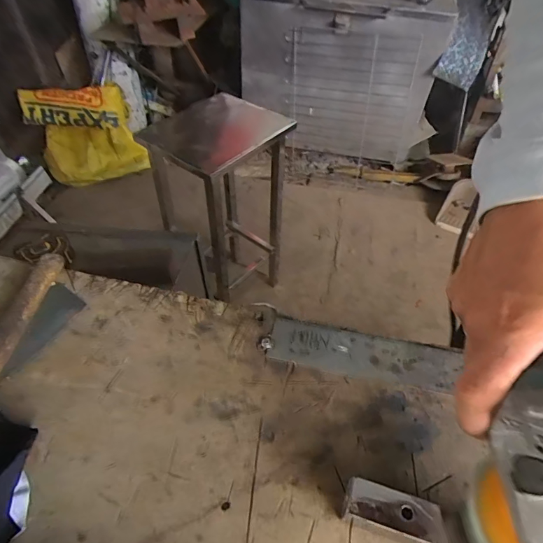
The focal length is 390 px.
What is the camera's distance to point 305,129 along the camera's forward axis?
169.6 centimetres

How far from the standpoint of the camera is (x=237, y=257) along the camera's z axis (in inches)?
58.51

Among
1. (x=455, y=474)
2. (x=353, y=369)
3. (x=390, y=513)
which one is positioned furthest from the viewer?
(x=353, y=369)

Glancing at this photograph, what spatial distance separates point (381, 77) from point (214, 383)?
147.9cm

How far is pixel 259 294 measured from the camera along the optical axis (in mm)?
1339

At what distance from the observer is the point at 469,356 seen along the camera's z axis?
22.9 centimetres

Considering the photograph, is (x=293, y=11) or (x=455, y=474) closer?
(x=455, y=474)

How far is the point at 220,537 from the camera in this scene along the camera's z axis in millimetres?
273

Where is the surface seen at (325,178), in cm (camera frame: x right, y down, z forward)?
(24.8, -42.9, 180.4)

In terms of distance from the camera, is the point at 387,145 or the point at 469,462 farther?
the point at 387,145

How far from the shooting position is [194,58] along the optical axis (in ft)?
6.15

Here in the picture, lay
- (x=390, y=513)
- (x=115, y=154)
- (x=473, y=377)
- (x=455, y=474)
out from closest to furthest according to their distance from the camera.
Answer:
1. (x=473, y=377)
2. (x=390, y=513)
3. (x=455, y=474)
4. (x=115, y=154)

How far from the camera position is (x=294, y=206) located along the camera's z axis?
161.1 centimetres

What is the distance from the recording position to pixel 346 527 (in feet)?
0.91

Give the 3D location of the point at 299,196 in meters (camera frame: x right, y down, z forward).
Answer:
(0.121, -0.319, 1.666)

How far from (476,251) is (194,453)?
0.26 m

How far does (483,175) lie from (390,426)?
207 millimetres

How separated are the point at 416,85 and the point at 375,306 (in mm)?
880

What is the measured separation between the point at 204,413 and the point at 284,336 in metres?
0.10

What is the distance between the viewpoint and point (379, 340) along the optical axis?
1.231 ft

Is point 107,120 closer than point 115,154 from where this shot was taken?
Yes

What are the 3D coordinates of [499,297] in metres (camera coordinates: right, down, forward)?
(0.132, 0.015, 0.226)

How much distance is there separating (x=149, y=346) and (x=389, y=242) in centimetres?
129.3
